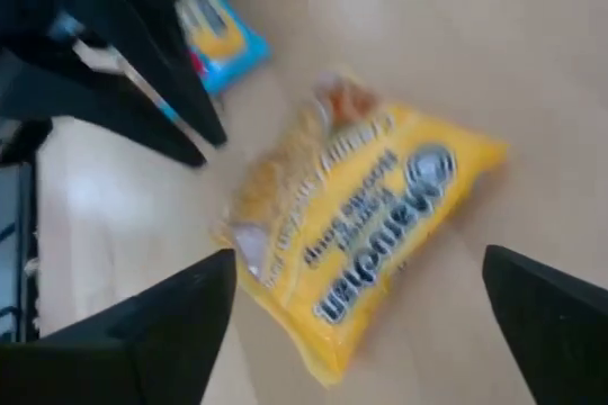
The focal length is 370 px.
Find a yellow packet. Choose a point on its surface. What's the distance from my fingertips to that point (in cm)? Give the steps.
Where the fingertips would meet: pixel (361, 265), depth ≈ 10.9 cm
Yellow packet: pixel (360, 242), depth ≈ 18.0 cm
Ahead = object depth − fingertip depth = 18.0 − 10.9 = 7.1 cm
Right of the fingertips ≈ 0.7 cm
Down from the fingertips ≈ 0.1 cm
Straight-line distance = √(ahead² + right² + down²) = √(7.1² + 0.7² + 0.1²) = 7.1 cm
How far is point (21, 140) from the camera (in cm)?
18.5
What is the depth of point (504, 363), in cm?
16.2
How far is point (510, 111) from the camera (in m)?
0.197
